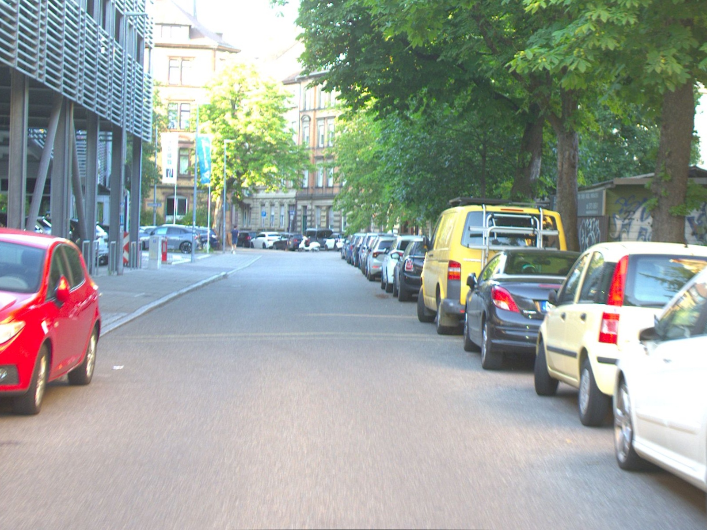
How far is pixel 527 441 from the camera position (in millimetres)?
11157

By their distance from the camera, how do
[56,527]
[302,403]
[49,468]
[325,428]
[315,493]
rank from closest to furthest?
[56,527] < [315,493] < [49,468] < [325,428] < [302,403]

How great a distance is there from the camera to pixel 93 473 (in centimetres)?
928

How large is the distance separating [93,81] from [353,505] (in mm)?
29241

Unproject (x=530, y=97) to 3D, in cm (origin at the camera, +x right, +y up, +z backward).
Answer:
(480, 451, -4092)

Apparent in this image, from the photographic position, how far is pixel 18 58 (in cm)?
3122

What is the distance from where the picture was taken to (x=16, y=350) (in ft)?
38.0

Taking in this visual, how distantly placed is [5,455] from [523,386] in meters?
6.81

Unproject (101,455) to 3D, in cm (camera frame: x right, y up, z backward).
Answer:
(-164, -123, -986)

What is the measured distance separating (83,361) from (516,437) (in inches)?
159

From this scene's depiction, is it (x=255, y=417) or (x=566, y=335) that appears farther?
(x=566, y=335)

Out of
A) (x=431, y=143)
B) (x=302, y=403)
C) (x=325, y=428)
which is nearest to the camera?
(x=325, y=428)

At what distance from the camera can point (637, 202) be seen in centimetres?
3364

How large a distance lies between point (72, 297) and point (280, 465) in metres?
3.66

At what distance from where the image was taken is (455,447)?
10640 millimetres

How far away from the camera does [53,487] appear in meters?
8.73

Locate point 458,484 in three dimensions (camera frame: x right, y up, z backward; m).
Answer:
(0.63, -1.31, -9.08)

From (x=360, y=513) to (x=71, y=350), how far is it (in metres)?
5.38

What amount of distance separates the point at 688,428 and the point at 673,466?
46 centimetres

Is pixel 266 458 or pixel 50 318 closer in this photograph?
pixel 266 458

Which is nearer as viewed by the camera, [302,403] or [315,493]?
[315,493]

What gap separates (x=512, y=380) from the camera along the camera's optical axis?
52.1ft

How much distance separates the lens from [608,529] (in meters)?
7.98
